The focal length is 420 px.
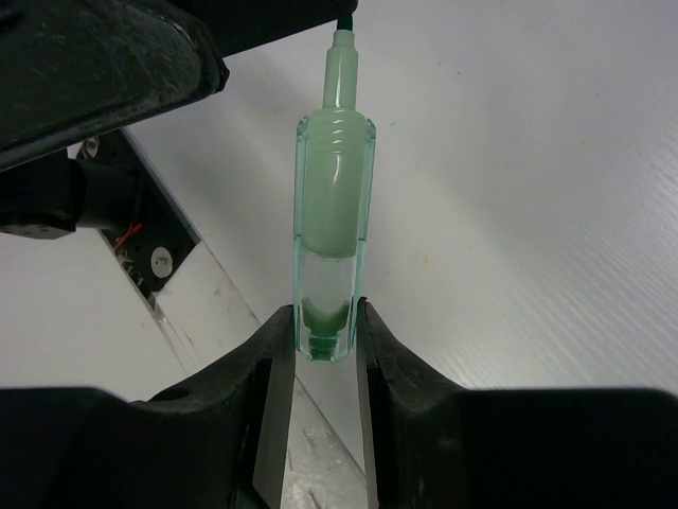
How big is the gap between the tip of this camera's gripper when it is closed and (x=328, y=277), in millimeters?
15

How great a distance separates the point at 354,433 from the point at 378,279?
11.7 centimetres

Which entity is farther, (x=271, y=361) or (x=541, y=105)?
(x=541, y=105)

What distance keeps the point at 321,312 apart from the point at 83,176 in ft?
1.051

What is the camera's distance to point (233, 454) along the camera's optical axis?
6.5cm

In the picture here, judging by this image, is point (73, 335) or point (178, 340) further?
point (73, 335)

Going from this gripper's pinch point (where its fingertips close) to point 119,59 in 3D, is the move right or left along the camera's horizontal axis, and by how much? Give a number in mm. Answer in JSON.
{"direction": "left", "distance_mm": 37}

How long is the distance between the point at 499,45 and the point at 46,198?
1.125 ft

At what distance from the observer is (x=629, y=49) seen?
0.226m

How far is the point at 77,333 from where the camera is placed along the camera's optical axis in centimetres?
48.1

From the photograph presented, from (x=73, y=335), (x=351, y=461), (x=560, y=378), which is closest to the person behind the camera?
(x=560, y=378)

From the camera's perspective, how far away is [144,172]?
0.407 metres

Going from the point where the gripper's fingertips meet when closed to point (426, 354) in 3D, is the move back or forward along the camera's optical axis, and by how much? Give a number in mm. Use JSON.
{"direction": "forward", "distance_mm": 134}

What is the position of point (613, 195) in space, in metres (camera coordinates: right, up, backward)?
(0.152, 0.035, -0.231)

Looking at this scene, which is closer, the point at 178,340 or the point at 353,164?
the point at 353,164

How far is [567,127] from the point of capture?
9.48 inches

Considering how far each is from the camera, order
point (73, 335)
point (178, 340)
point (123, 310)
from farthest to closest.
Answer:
point (73, 335)
point (123, 310)
point (178, 340)

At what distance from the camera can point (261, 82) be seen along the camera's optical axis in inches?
13.54

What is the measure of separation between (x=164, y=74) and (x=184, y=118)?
34.0cm

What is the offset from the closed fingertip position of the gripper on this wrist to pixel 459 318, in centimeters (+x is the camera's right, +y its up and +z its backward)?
(8.2, -2.0, -12.4)

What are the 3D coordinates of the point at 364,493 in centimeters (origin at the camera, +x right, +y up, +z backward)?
(1.8, -17.4, -30.7)

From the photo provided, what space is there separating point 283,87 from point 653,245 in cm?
27.4

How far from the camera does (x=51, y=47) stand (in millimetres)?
80

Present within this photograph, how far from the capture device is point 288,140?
33.2 cm

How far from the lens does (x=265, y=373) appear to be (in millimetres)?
88

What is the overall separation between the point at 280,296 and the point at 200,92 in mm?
267

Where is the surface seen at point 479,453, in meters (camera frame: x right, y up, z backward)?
(0.010, -0.015, -0.031)
